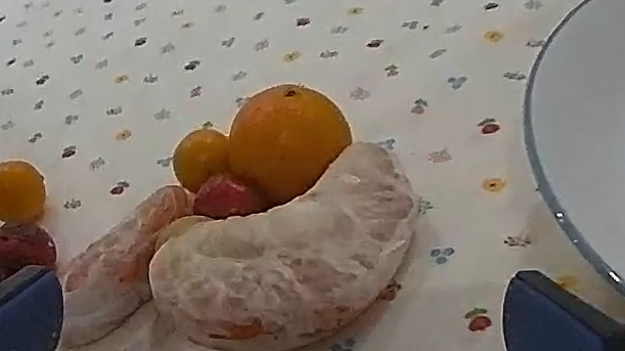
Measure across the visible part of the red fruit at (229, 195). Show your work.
Physical span ≈ 2.1 cm
Endpoints: (193, 201), (256, 192)
Span in the image = √((256 − 193)² + (201 − 192)²) = 64 px
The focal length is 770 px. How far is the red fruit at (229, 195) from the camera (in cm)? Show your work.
Depth = focal length × physical span ÷ span in the image = 770 × 2.1 ÷ 64 = 25.3 cm
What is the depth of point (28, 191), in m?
0.284
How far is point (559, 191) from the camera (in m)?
0.177
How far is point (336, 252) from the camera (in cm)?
20.9
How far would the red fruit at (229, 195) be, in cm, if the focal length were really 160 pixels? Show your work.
Depth = focal length × physical span ÷ span in the image = 160 × 2.1 ÷ 64 = 5.2 cm
